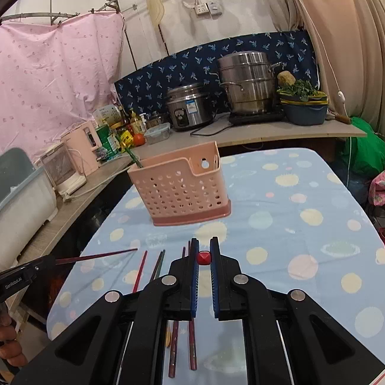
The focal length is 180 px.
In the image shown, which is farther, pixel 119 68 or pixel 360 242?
pixel 119 68

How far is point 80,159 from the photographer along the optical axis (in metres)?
0.75

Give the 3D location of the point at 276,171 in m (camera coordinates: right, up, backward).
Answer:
(0.228, 0.059, -0.462)

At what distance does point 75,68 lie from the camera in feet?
2.64

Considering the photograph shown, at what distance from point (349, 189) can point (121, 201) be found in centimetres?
110.4

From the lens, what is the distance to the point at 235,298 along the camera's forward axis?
0.06 metres

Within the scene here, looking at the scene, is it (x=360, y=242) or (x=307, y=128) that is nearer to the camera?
(x=360, y=242)

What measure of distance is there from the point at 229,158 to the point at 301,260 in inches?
17.68

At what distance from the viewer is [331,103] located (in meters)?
0.78

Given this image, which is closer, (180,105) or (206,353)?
(206,353)

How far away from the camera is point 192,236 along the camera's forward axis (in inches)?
14.00

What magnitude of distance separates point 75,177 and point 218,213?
0.67m

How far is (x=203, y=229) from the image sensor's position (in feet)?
1.18

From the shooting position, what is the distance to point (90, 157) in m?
0.79

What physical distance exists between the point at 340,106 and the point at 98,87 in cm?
156.8

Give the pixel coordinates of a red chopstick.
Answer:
(204, 257)

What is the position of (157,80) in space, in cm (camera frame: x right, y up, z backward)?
(-25.6, 79.2, -111.0)

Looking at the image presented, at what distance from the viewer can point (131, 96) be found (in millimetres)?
1227
